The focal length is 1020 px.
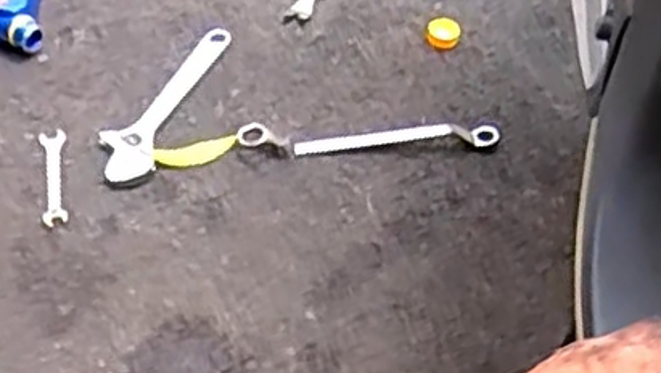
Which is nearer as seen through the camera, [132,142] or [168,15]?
[132,142]

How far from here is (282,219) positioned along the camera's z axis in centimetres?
109.6

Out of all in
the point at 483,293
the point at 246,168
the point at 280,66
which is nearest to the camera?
the point at 483,293

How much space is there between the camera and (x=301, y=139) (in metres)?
1.180

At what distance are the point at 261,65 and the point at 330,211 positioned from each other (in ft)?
0.873

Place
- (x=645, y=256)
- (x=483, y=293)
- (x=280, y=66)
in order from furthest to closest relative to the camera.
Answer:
1. (x=280, y=66)
2. (x=483, y=293)
3. (x=645, y=256)

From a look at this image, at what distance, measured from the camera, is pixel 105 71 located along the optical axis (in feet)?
4.071

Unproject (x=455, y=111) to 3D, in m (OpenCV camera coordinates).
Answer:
(0.151, -0.090, 1.235)

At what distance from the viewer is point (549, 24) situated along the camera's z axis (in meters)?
1.369

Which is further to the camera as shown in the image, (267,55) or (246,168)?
(267,55)

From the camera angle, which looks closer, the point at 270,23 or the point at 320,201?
the point at 320,201

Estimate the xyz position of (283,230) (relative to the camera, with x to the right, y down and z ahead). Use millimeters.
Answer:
(-50, 47, 1086)

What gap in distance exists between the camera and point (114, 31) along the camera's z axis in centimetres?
130.4

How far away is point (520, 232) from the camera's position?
1.103 m

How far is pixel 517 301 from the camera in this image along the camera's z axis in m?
1.027

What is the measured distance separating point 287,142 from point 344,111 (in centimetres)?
9.6

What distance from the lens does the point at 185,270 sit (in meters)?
1.029

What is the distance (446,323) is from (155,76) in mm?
481

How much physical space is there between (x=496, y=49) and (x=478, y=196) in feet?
0.904

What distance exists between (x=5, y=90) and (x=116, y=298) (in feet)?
1.140

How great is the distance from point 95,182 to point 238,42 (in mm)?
300

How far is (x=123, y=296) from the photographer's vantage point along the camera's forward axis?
1002 mm

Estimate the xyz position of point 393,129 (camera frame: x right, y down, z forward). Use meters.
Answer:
(0.073, -0.067, 1.198)
